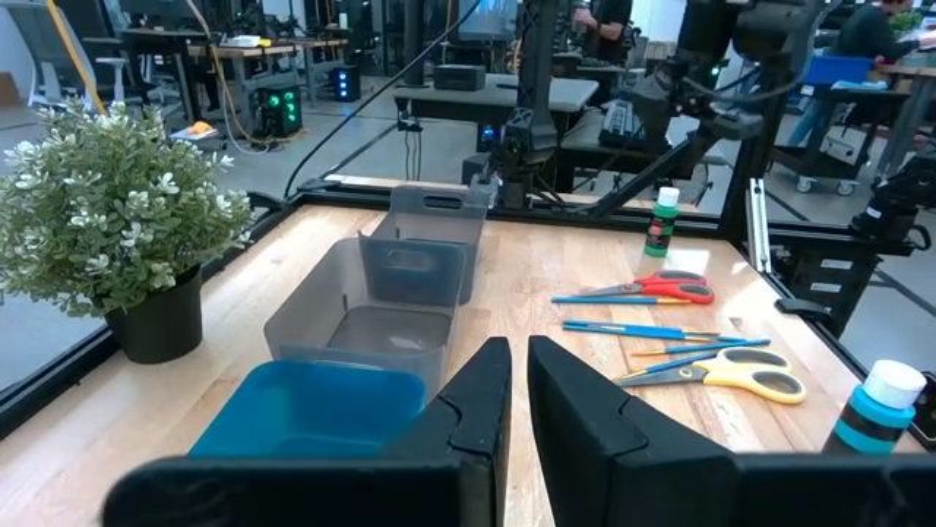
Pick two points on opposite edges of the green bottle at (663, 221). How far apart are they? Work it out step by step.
Actual size: about 10.4 cm
Endpoints: (654, 256), (672, 187)
Apparent size = sqrt((672 - 654)^2 + (256 - 187)^2) = 71 px
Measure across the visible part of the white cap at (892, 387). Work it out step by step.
Actual size: about 3.0 cm
Endpoints: (884, 404), (904, 364)
Apparent size = sqrt((904 - 884)^2 + (404 - 364)^2) = 45 px
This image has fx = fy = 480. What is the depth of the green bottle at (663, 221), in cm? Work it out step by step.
Distance from the camera = focal length * actual size / apparent size = 480 * 10.4 / 71 = 70.3 cm
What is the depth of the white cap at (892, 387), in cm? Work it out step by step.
Distance from the camera = focal length * actual size / apparent size = 480 * 3.0 / 45 = 32.0 cm
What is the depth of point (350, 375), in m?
0.352
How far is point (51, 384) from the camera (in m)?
0.387
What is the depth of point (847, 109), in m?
3.326
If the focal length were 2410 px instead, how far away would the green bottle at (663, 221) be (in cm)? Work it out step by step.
Distance from the camera = focal length * actual size / apparent size = 2410 * 10.4 / 71 = 353.0 cm
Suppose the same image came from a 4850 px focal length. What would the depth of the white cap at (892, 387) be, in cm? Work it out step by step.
Distance from the camera = focal length * actual size / apparent size = 4850 * 3.0 / 45 = 323.3 cm
